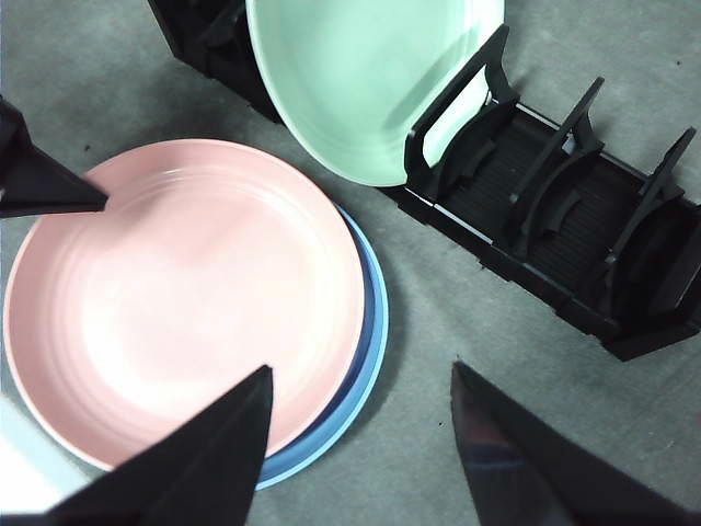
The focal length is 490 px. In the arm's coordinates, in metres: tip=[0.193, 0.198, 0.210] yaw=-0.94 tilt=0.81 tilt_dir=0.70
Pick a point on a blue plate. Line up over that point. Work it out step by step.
Blue plate: at (346, 404)
Where the gripper would land: (381, 444)
Offset right in the image ≈ -0.019 m
Offset up in the image ≈ 0.019 m
Image right, in the arm's axes = (cos(yaw), sin(yaw)) = (cos(-0.94), sin(-0.94)) = (0.590, -0.808)
Image up, in the arm's axes = (-sin(yaw), cos(yaw)) = (0.808, 0.590)
Move = offset right × image right + offset up × image up = -0.019 × (0.590, -0.808) + 0.019 × (0.808, 0.590) = (0.004, 0.027) m
Target = tip + move = (0.193, 0.198) + (0.004, 0.027) = (0.197, 0.225) m
Length of the move = √(0.004² + 0.027²) = 0.027 m
Lined up to begin with (within 0.02 m)? 0.027 ≥ 0.02, so no
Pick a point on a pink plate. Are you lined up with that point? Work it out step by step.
Pink plate: at (215, 269)
Where the gripper would land: (381, 444)
Offset right in the image ≈ -0.107 m
Offset up in the image ≈ 0.105 m
Image right, in the arm's axes = (cos(yaw), sin(yaw)) = (cos(-0.94), sin(-0.94)) = (0.590, -0.808)
Image up, in the arm's axes = (-sin(yaw), cos(yaw)) = (0.808, 0.590)
Move = offset right × image right + offset up × image up = -0.107 × (0.590, -0.808) + 0.105 × (0.808, 0.590) = (0.022, 0.148) m
Target = tip + move = (0.193, 0.198) + (0.022, 0.148) = (0.215, 0.346) m
Length of the move = √(0.022² + 0.148²) = 0.150 m
Lined up (within 0.02 m)? 0.150 ≥ 0.02, so no
